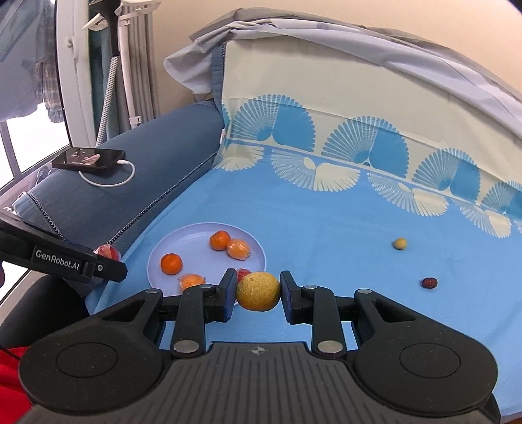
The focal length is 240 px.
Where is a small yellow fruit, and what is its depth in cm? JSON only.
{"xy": [399, 242], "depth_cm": 44.0}
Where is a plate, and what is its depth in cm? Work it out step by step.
Pixel: (192, 236)
Edge pixels: (146, 270), (256, 239)
Apparent size = sqrt((256 - 146)^2 + (270 - 239)^2) = 114 px
Real size: about 19.8 cm
Depth = focal length * real size / apparent size = 240 * 19.8 / 114 = 41.7 cm
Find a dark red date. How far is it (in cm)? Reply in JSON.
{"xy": [428, 282], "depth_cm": 35.9}
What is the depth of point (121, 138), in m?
0.480
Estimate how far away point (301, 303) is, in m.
0.097
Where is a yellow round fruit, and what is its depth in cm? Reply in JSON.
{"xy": [258, 291], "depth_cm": 12.4}
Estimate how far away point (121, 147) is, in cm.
44.2
